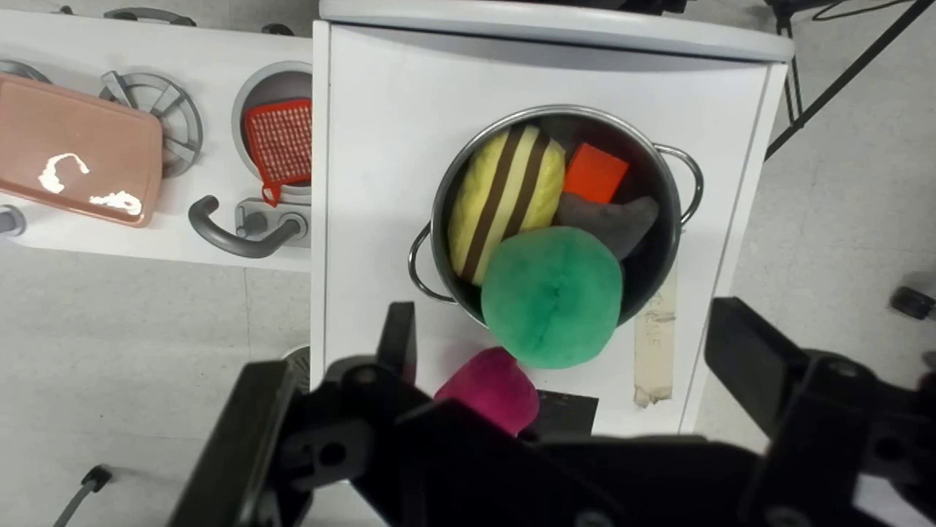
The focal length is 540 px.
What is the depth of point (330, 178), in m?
0.315
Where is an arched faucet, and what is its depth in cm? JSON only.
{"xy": [238, 244], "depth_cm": 55.9}
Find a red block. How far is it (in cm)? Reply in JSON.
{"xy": [596, 173], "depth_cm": 29.0}
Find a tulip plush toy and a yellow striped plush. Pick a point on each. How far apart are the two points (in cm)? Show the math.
Tulip plush toy: at (492, 389), depth: about 30.7 cm
Yellow striped plush: at (504, 197), depth: about 26.7 cm
Difference across the image: about 10.5 cm
Depth difference = 30.7 - 26.7 = 4.0 cm
Total distance = sqrt(difference across the image^2 + depth difference^2) = sqrt(10.5^2 + 4.0^2) = 11.2 cm
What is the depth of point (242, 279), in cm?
120.2
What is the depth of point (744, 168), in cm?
30.4
